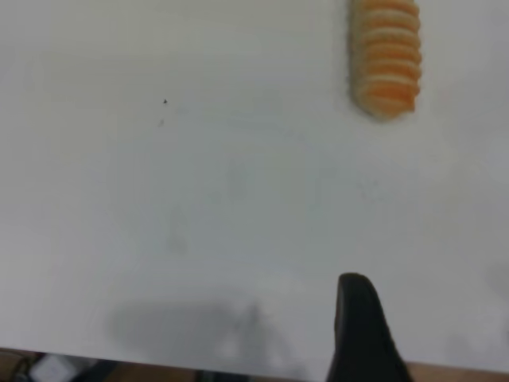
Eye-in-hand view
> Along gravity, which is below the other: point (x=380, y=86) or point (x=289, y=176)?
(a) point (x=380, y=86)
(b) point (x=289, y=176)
(b)
